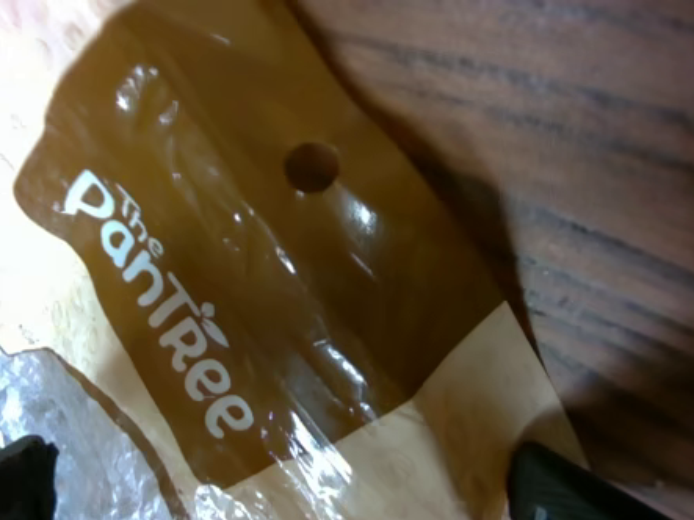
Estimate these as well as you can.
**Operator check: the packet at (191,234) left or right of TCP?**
left

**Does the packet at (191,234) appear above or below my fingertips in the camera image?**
above

